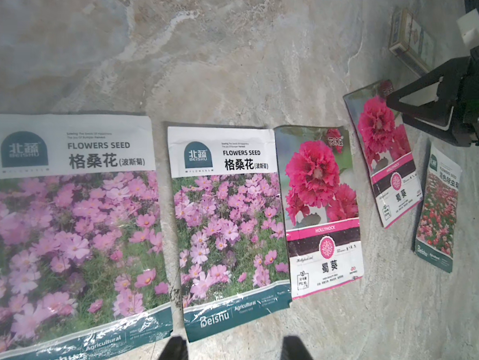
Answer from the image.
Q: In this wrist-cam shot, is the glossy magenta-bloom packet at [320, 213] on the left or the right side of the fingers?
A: Right, no doubt.
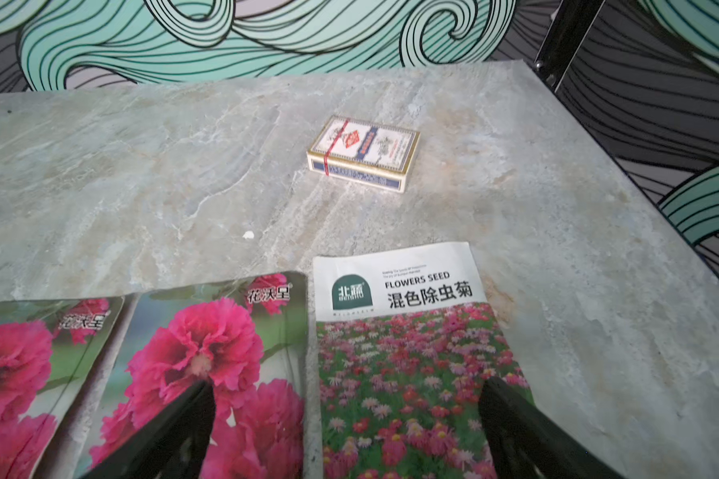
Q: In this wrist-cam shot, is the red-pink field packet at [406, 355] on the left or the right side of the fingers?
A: Right, no doubt.
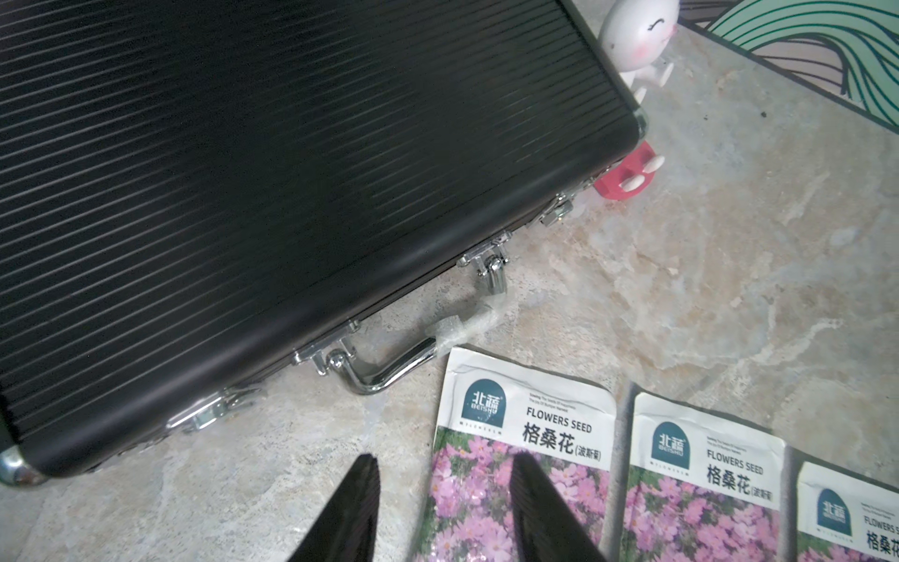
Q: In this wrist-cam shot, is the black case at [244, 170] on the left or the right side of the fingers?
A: Left, no doubt.
